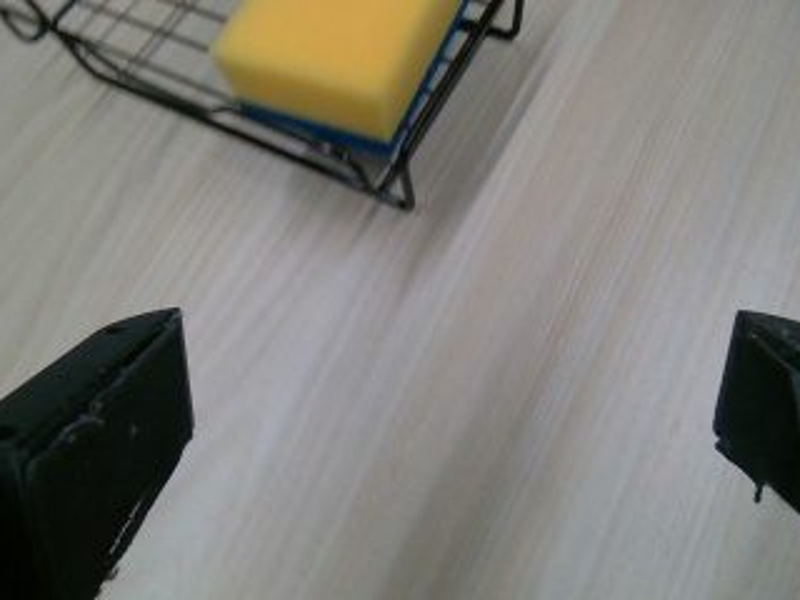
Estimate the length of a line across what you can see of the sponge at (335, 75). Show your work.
Real size ≈ 7.5 cm
Edges: (226, 75), (428, 75)
Size in the image = 428 − 226 = 202 px
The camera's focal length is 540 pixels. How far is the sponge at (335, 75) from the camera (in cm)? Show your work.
Depth = focal length × real size ÷ size in the image = 540 × 7.5 ÷ 202 = 20.0 cm
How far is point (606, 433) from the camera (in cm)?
19.2
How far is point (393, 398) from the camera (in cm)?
20.5
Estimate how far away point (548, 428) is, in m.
0.20
